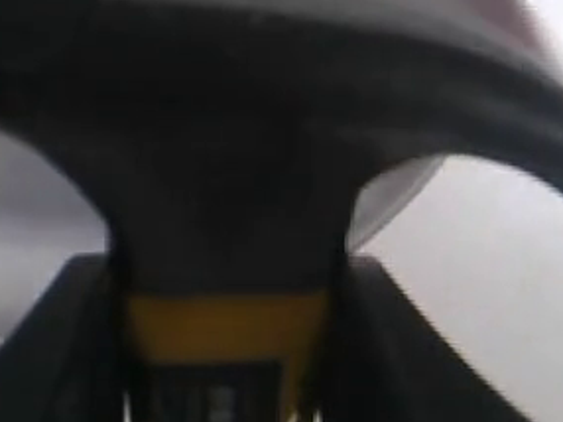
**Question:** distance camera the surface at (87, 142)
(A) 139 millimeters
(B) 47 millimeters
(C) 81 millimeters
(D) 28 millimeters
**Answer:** C

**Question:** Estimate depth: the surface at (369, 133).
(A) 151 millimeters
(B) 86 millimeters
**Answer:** B

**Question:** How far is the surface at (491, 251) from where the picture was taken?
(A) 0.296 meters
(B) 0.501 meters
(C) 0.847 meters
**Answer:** A

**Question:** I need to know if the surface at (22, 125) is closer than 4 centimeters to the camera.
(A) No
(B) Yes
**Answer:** A

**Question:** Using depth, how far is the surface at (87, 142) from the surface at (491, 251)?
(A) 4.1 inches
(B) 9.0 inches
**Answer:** B

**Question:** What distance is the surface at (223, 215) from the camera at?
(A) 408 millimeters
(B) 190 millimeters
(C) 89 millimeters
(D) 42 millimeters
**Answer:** C

